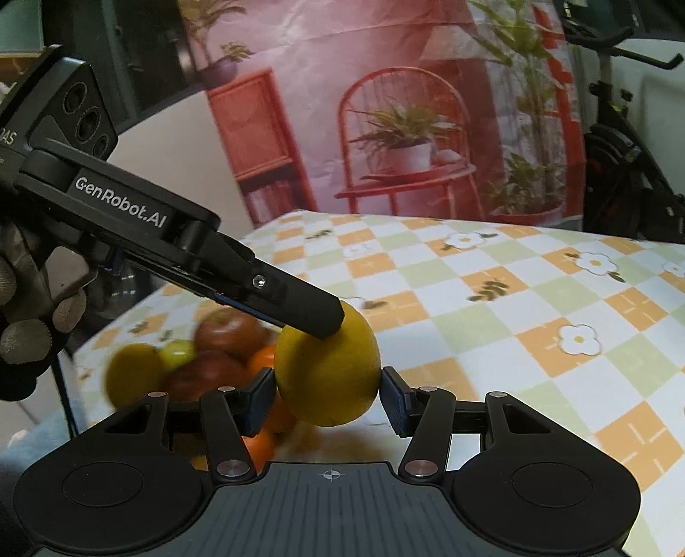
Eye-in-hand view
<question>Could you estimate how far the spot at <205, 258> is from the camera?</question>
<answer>That's 9 centimeters.</answer>
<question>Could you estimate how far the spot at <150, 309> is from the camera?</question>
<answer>That's 48 centimeters.</answer>
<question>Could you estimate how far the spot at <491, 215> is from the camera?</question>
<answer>That's 96 centimeters.</answer>
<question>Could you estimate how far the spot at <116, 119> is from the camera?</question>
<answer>That's 108 centimeters.</answer>
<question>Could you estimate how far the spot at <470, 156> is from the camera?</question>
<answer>That's 86 centimeters.</answer>
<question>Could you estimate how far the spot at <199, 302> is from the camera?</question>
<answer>That's 45 centimeters.</answer>
